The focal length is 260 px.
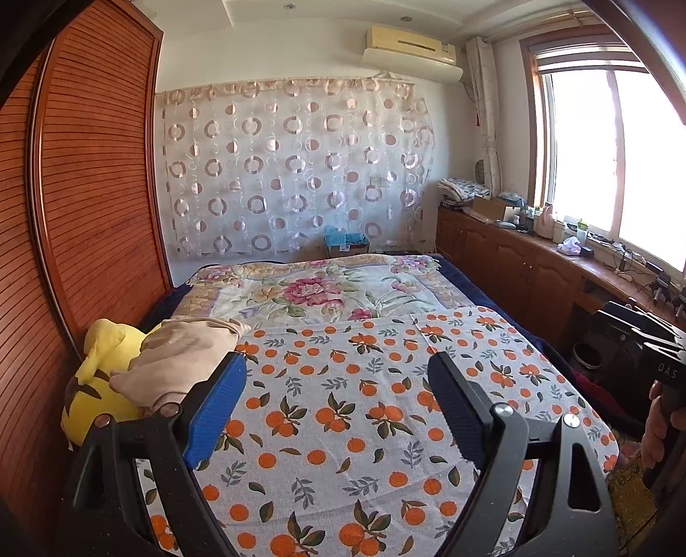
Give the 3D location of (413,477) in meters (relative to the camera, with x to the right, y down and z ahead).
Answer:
(0.081, 0.198, 0.220)

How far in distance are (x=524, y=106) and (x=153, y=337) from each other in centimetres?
241.4

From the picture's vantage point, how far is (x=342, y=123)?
69.21 inches

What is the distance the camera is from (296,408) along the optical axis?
12.24 inches

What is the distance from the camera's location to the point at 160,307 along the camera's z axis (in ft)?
2.994

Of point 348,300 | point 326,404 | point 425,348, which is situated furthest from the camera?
point 348,300

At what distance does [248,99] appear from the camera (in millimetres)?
1539

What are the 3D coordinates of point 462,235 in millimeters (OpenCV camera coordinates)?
(992, -430, 1908)

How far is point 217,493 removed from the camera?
193mm

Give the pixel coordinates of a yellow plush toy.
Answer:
(92, 386)

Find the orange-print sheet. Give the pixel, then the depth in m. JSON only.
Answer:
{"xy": [365, 386], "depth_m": 0.349}

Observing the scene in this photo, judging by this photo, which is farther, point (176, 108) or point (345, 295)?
point (176, 108)

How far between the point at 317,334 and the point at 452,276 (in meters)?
1.142

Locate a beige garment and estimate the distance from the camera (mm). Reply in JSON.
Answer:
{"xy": [180, 360], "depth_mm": 298}

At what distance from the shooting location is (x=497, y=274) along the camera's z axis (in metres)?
1.583

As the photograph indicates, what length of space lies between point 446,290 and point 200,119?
2046 mm

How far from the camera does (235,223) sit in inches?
75.64

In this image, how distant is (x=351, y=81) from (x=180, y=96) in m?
1.351

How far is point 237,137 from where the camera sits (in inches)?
64.88

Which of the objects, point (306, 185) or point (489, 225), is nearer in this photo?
point (489, 225)
